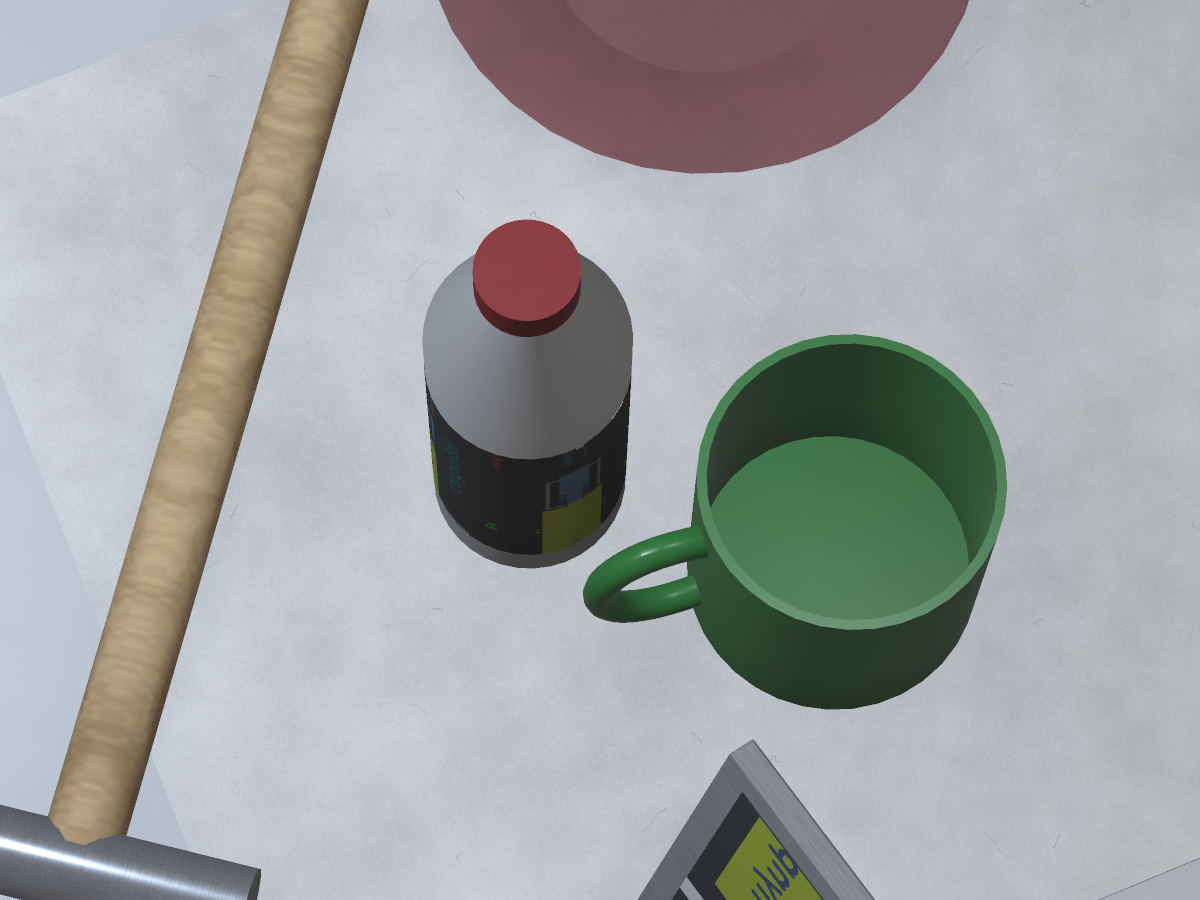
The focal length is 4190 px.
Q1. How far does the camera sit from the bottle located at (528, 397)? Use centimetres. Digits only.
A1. 119

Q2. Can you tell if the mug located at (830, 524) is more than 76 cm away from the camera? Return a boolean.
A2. True

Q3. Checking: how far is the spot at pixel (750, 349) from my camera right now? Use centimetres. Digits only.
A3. 135

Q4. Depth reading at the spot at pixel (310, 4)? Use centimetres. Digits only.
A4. 136

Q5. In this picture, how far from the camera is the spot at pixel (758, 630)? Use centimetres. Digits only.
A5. 125

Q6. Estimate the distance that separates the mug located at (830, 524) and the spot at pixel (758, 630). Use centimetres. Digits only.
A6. 8

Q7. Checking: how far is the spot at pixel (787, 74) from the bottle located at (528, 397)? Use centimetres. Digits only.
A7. 23

